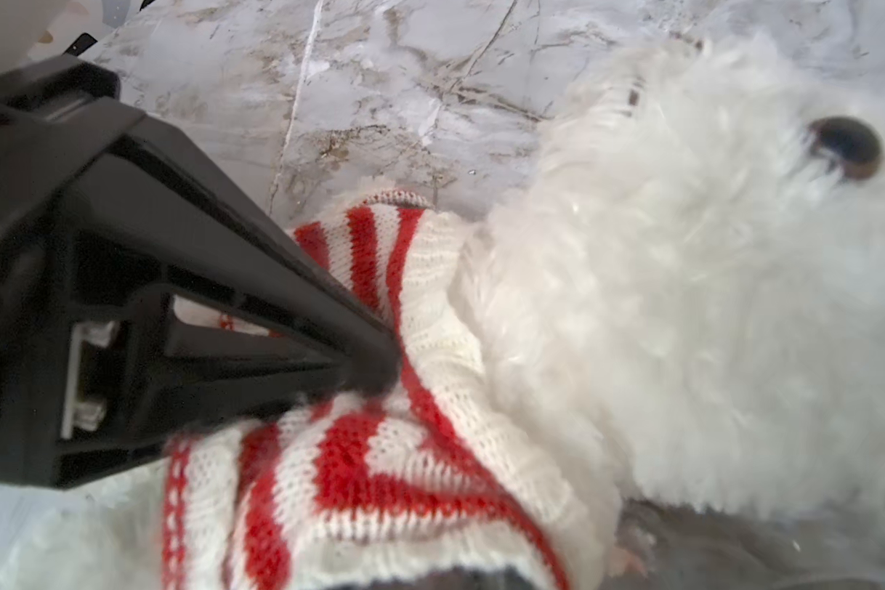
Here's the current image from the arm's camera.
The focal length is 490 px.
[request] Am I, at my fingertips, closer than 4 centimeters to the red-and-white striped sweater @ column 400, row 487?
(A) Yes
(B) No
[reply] A
